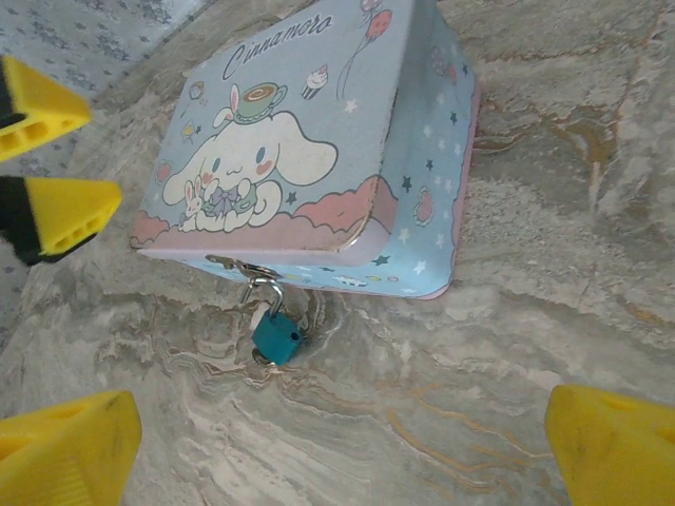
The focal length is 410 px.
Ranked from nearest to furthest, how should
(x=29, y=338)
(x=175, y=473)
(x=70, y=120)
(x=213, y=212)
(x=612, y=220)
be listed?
(x=612, y=220), (x=213, y=212), (x=70, y=120), (x=175, y=473), (x=29, y=338)

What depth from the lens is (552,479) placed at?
0.142 meters

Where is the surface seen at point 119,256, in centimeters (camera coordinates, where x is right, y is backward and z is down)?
(-22.8, -42.5, 0.3)

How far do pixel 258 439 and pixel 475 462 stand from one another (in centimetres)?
12.2

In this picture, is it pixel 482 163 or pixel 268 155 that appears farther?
pixel 482 163

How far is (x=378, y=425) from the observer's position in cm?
18.8

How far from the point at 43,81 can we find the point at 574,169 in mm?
255

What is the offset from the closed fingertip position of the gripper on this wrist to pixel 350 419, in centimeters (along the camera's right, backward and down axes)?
(0.5, -10.4, 4.4)

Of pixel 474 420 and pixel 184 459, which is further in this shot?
pixel 184 459

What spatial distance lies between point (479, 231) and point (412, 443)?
98 millimetres

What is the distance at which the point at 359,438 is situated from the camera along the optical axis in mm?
192

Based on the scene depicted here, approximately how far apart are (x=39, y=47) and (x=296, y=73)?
0.667 metres

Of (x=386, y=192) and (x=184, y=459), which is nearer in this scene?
(x=386, y=192)

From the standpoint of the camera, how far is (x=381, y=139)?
5.58 inches

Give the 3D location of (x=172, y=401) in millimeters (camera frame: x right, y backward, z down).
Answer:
(-117, -289, 104)

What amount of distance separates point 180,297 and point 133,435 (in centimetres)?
24.6

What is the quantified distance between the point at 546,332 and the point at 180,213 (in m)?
0.178

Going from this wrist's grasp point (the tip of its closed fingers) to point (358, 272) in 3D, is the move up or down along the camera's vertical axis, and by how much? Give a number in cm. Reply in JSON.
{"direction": "up", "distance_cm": 2.8}

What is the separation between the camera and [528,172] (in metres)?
0.184

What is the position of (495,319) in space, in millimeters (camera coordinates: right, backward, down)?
(65, -172, 28)

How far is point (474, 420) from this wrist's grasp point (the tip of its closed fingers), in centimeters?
9.3

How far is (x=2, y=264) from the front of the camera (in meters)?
0.638

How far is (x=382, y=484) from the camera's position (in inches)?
6.99

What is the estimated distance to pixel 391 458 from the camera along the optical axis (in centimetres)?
17.9

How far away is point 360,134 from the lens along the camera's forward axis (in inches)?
5.85

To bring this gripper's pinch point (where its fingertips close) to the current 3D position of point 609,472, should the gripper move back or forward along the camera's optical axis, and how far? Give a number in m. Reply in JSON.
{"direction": "back", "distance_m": 0.019}

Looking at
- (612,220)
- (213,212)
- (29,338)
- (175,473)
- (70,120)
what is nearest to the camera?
(612,220)
